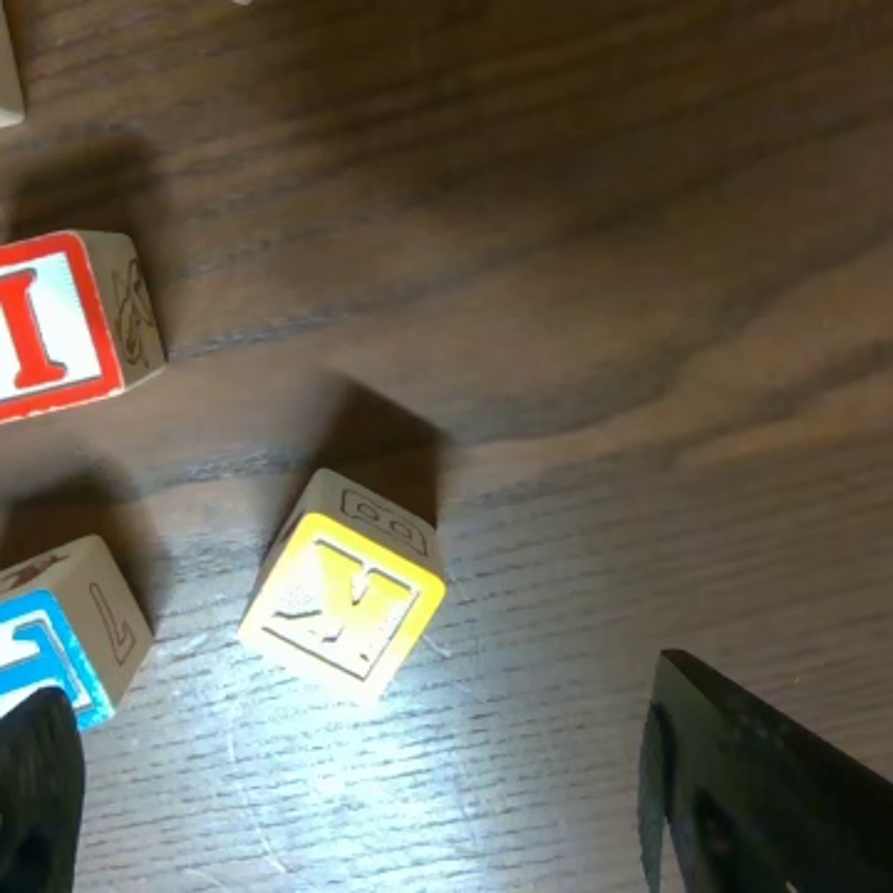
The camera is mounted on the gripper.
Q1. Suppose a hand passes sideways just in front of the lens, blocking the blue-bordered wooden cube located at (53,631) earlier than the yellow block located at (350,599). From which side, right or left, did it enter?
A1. left

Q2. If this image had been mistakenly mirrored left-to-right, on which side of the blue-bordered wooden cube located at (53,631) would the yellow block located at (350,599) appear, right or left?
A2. left

